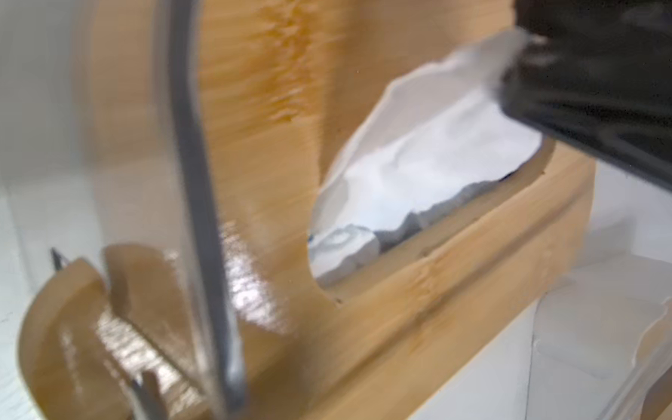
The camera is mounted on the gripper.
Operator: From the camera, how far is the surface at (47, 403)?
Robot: Maybe 3.1 in.
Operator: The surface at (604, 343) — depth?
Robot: The camera is 13.7 in from the surface at (604, 343).
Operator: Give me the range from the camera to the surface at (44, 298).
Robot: It's roughly 3.1 in from the lens.
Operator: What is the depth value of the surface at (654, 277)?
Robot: 16.7 in or so.
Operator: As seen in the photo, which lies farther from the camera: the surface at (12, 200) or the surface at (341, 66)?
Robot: The more distant is the surface at (12, 200).
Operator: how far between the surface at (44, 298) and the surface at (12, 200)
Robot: approx 2.3 in
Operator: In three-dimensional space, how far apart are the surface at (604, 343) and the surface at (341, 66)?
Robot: I get 12.5 in.
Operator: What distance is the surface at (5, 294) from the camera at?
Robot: About 5.0 in from the camera.
